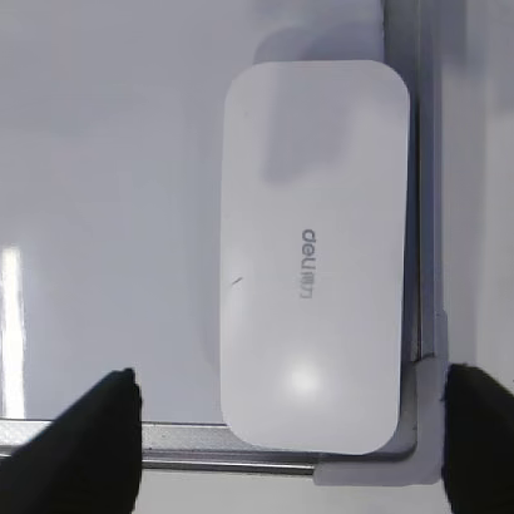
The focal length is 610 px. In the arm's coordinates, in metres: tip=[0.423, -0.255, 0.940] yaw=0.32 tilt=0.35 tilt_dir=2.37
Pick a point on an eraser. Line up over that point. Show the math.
Eraser: at (314, 258)
Going straight down, the gripper lands at: (326, 325)
Offset right in the picture ≈ -0.004 m
Offset up in the picture ≈ 0.022 m
Picture right, in the arm's axes = (cos(yaw), sin(yaw)) = (cos(0.32), sin(0.32)) = (0.949, 0.315)
Picture up, in the arm's axes = (-sin(yaw), cos(yaw)) = (-0.315, 0.949)
Move = offset right × picture right + offset up × picture up = -0.004 × (0.949, 0.315) + 0.022 × (-0.315, 0.949) = (-0.011, 0.020) m
Goal = tip + move = (0.423, -0.255) + (-0.011, 0.020) = (0.412, -0.235) m
Distance to move = √((-0.011)² + 0.020²) = 0.023 m
Lined up before moving (within 0.02 m)? 0.023 ≥ 0.02, so no
